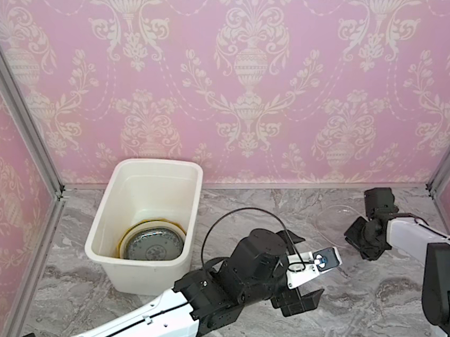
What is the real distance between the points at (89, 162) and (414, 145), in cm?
96.8
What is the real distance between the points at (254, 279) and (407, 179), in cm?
92.4
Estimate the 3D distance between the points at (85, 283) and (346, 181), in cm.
84.5
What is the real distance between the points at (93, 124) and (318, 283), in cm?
74.9
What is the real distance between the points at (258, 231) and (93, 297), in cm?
59.7
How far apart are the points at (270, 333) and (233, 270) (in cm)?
43.5
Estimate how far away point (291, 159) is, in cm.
119.7
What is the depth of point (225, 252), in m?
1.083
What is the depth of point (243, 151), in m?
1.172
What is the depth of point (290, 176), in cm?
125.3
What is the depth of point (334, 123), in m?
1.094
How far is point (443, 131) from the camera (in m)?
1.119
